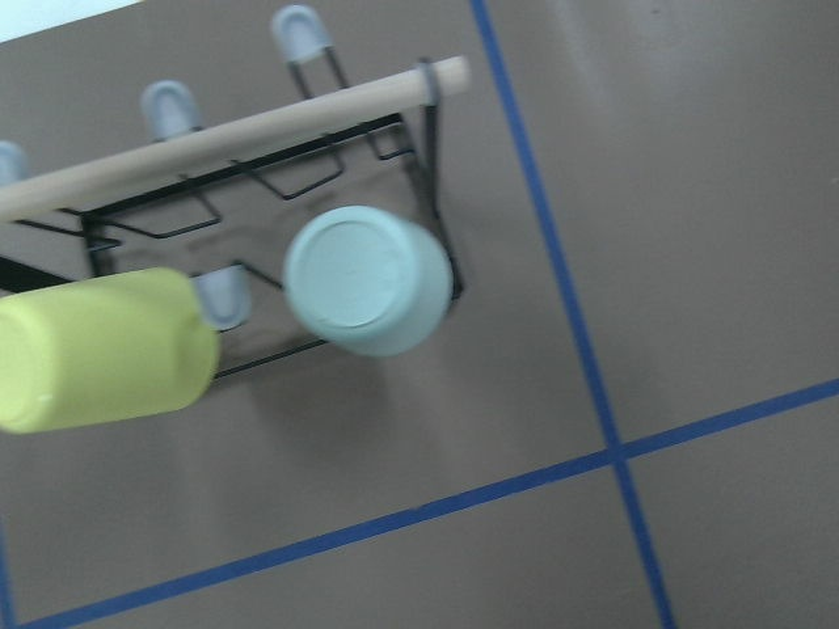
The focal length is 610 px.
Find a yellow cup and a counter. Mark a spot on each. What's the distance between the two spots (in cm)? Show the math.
Yellow cup: at (106, 349), depth ≈ 25.9 cm
Counter: at (682, 197), depth ≈ 41.6 cm
Difference across the image ≈ 32.7 cm
Depth difference = 41.6 − 25.9 = 15.7 cm
Distance = √(difference across the image² + depth difference²) = √(32.7² + 15.7²) = 36.3 cm
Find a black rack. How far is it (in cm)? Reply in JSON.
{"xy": [433, 172], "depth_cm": 32.8}
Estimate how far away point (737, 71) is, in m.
0.426
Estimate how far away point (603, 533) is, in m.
0.391
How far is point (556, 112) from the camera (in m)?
0.424
